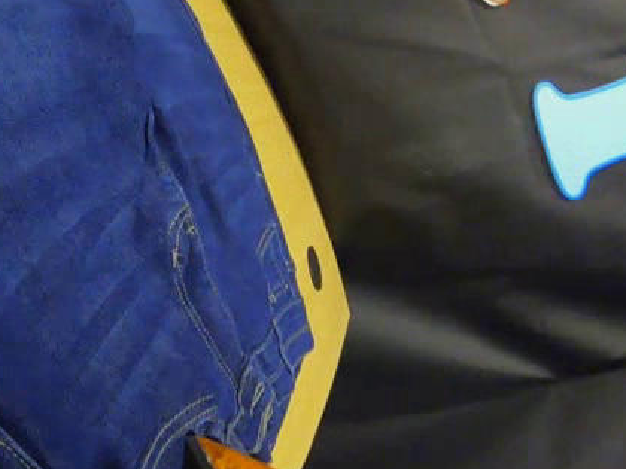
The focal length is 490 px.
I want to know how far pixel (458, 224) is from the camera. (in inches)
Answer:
Pixel (458, 224) sits about 27.2 in away.
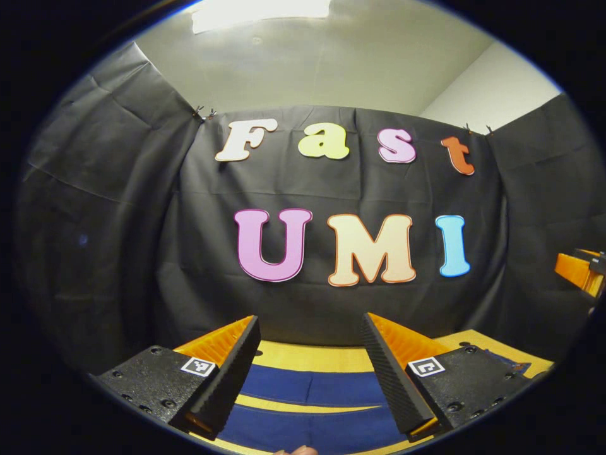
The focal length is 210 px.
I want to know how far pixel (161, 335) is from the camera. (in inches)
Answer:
Pixel (161, 335) sits about 27.6 in away.
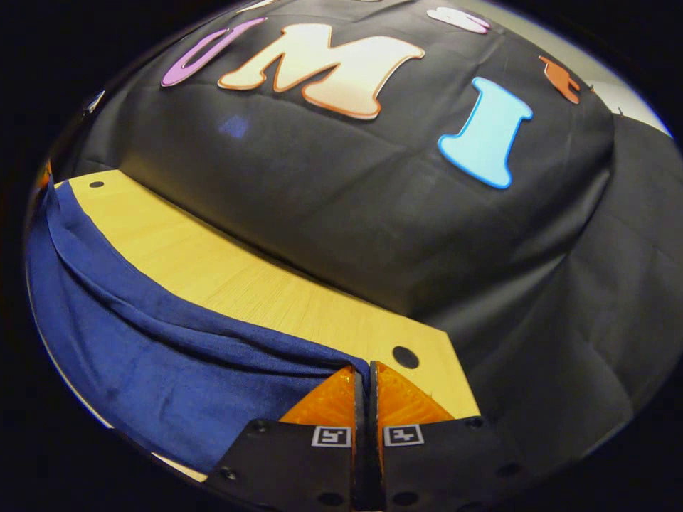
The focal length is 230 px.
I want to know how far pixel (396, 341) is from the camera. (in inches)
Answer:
Pixel (396, 341) sits about 15.2 in away.
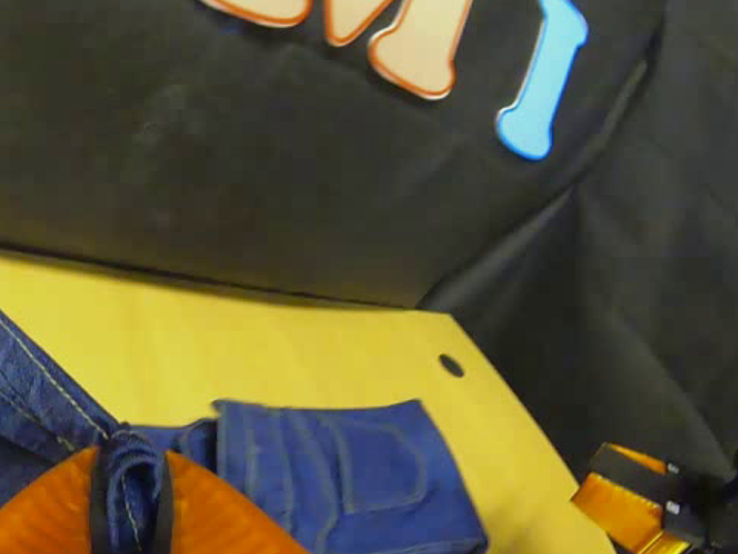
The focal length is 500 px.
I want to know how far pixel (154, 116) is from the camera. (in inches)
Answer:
Pixel (154, 116) sits about 15.2 in away.
